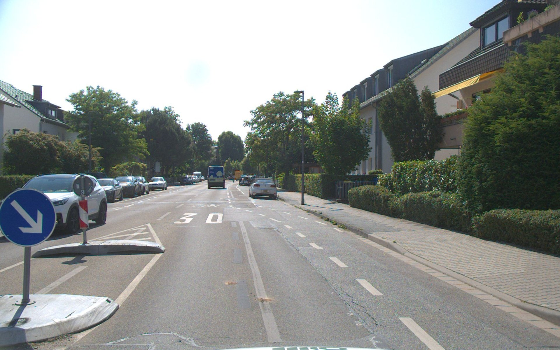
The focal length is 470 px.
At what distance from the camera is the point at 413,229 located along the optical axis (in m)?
13.4

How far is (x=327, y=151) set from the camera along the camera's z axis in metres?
30.3

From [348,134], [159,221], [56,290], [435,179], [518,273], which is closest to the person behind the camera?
[56,290]

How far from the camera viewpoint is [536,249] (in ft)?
30.7

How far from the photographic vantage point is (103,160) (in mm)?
50737

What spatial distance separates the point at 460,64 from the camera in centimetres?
2368

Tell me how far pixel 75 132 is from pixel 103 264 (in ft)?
152

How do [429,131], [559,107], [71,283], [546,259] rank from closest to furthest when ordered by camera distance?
[71,283], [546,259], [559,107], [429,131]

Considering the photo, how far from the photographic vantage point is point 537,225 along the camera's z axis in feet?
29.9

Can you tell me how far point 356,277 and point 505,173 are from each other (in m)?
5.23

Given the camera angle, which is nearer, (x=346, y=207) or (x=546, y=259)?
(x=546, y=259)

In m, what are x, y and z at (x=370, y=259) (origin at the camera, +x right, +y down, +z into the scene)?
(1.72, 1.65, 9.40)

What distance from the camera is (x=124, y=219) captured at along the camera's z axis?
59.4 feet

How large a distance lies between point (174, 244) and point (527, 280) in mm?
7484

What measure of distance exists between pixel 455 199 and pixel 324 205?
13.3 metres

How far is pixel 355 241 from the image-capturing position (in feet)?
40.0

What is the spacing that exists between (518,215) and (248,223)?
8.92 m

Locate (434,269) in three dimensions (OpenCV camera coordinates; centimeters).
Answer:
(276, 170, 866)

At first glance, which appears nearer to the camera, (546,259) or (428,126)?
(546,259)

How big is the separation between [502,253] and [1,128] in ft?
128

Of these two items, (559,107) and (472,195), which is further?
(472,195)

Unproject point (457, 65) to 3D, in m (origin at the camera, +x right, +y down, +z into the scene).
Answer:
(8.96, -5.30, 24.46)

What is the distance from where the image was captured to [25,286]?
274 inches
